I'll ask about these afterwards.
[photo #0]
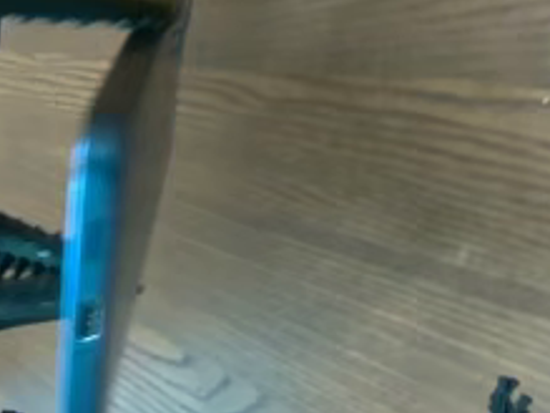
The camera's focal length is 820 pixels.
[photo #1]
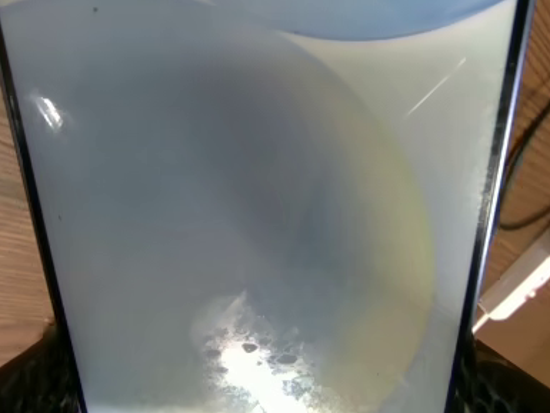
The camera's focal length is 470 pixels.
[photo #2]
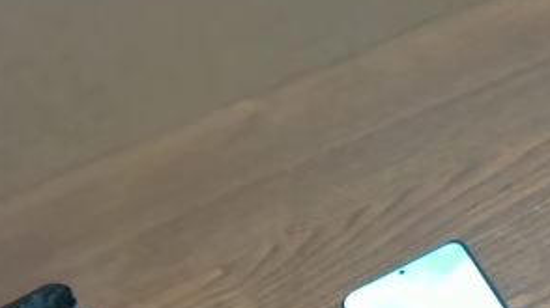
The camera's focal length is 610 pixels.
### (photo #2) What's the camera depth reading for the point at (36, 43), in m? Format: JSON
{"result_m": 0.612}

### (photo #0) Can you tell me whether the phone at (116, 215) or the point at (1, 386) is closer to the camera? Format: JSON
{"result": "phone at (116, 215)"}

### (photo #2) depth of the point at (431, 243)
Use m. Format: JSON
{"result_m": 0.351}

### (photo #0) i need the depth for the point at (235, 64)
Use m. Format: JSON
{"result_m": 0.435}

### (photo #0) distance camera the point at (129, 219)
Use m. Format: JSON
{"result_m": 0.166}

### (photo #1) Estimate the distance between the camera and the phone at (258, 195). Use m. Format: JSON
{"result_m": 0.074}

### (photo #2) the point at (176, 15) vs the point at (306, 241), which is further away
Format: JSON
{"result": "point at (176, 15)"}

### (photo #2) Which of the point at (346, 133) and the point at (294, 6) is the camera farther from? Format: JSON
{"result": "point at (294, 6)"}

